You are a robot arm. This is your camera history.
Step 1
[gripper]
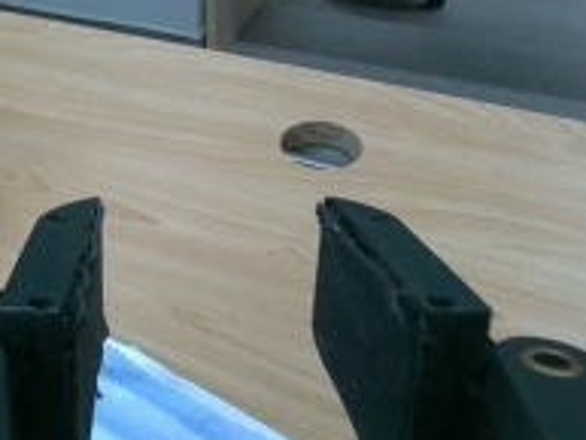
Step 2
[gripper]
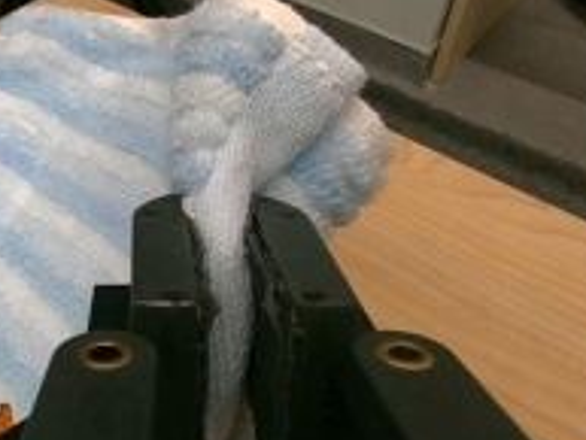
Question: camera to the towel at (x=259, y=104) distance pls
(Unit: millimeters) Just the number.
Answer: 106

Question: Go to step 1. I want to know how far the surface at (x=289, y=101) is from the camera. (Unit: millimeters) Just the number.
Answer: 451

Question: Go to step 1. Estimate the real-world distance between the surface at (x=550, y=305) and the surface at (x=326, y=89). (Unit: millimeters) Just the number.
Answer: 205

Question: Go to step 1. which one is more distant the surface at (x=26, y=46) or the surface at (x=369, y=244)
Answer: surface at (x=26, y=46)

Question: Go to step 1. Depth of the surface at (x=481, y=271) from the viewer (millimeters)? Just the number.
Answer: 348

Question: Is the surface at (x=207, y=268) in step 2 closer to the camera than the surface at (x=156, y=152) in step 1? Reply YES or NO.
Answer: YES

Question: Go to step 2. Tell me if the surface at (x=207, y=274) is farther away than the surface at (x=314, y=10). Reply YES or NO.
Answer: NO

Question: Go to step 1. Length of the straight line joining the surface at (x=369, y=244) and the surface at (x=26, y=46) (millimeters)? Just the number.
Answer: 480

